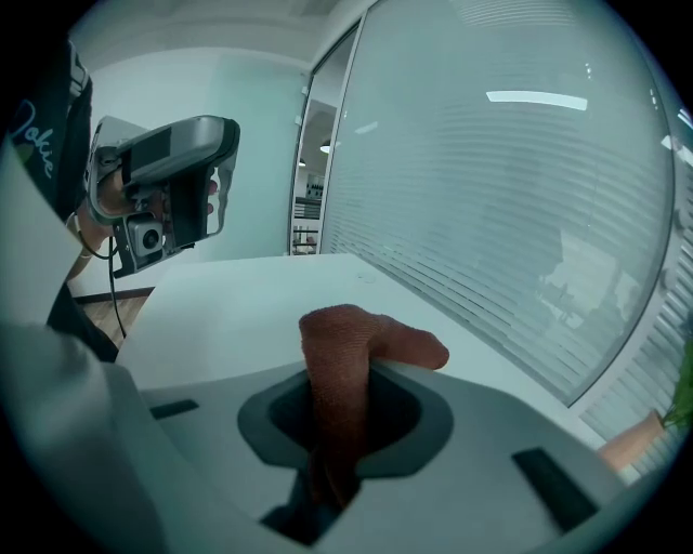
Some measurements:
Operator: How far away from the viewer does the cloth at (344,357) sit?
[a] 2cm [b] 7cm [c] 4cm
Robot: [b] 7cm
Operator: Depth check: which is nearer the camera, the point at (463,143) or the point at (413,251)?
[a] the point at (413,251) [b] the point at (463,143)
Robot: [b] the point at (463,143)
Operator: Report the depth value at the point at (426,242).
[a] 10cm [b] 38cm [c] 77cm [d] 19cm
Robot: [b] 38cm
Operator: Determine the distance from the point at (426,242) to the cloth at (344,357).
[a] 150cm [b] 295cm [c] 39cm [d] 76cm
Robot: [c] 39cm
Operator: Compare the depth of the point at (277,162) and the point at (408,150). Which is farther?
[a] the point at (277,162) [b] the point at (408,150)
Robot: [a] the point at (277,162)
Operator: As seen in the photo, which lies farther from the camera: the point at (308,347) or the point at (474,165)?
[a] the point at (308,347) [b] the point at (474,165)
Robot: [b] the point at (474,165)
